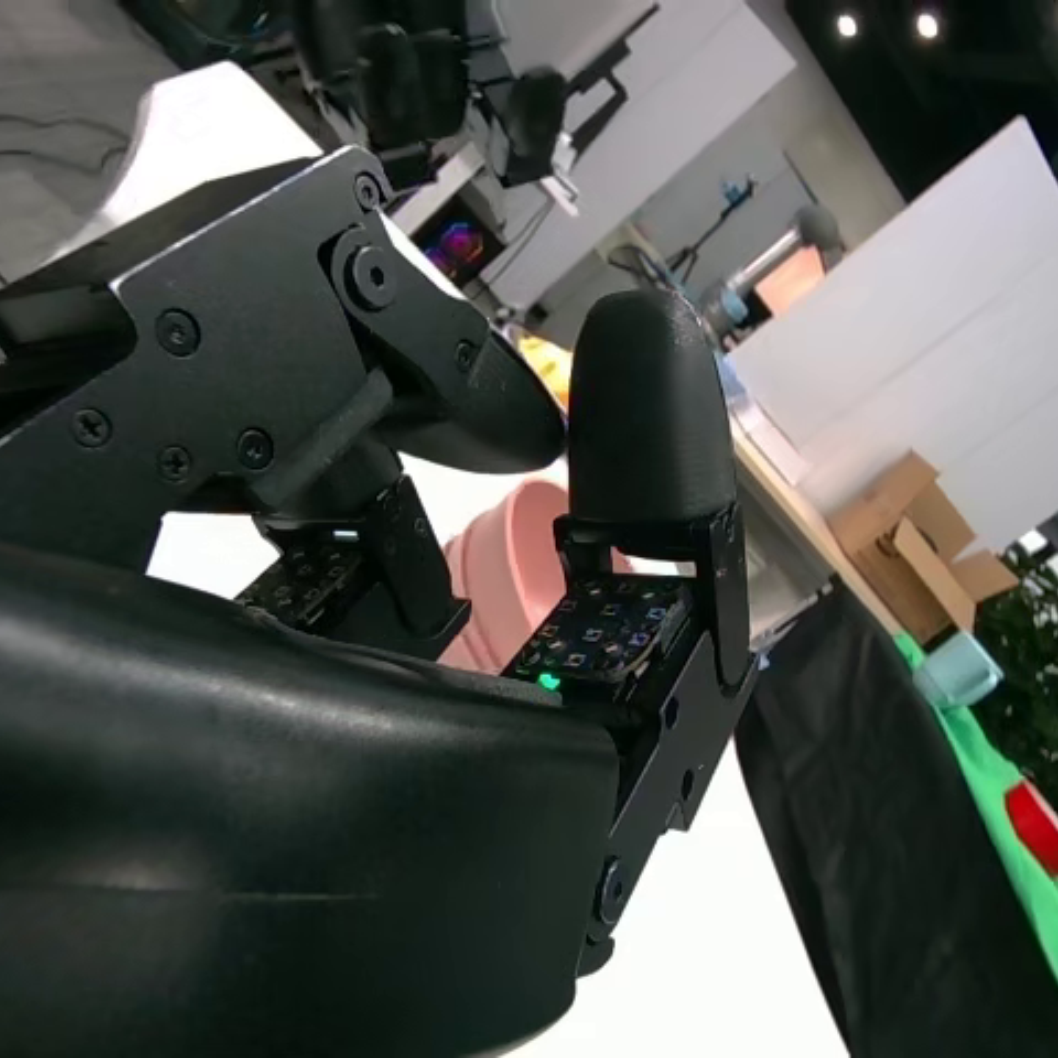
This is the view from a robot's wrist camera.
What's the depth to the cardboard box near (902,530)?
Around 203.6 cm.
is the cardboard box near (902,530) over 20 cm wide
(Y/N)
Y.
